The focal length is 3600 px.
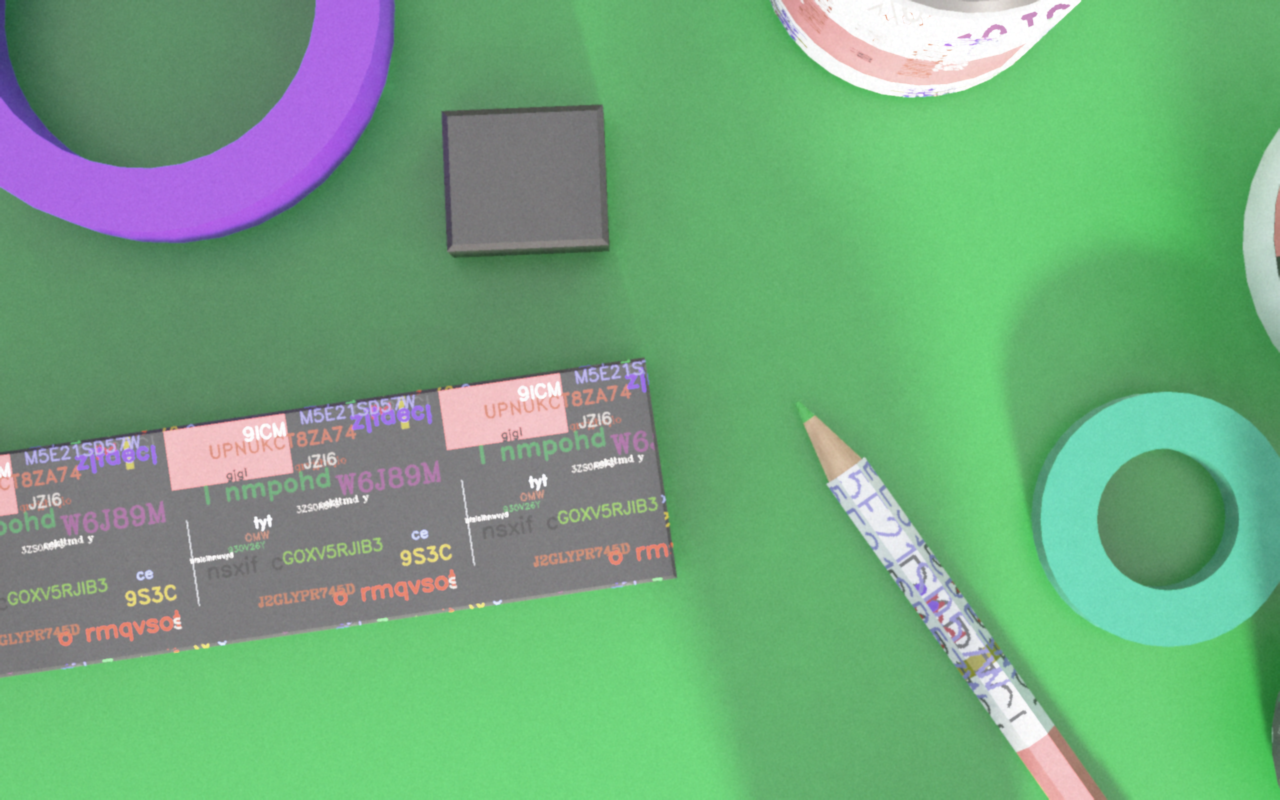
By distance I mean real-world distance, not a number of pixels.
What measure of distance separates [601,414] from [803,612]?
0.075 meters

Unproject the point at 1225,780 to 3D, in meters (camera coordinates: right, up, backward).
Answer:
(0.135, -0.087, -0.827)

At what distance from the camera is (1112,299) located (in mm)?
828

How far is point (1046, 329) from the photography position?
0.828m

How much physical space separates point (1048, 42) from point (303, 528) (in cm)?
20.5

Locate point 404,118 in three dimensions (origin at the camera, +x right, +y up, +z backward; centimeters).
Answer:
(-5.4, 6.5, -82.8)

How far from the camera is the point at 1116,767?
2.713 feet

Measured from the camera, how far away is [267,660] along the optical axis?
2.713ft

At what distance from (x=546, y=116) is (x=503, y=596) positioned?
4.18 inches

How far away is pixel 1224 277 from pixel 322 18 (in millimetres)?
216

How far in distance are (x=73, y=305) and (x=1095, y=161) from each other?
237mm

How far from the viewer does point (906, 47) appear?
725 mm

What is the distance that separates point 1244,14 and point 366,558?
0.237 metres

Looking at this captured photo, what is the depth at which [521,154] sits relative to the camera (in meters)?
0.794

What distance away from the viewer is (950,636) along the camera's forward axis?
81.7 cm

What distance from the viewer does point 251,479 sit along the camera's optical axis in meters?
0.789

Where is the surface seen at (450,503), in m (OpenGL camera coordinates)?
(-0.042, -0.023, -0.789)

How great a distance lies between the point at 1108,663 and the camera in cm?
82.7
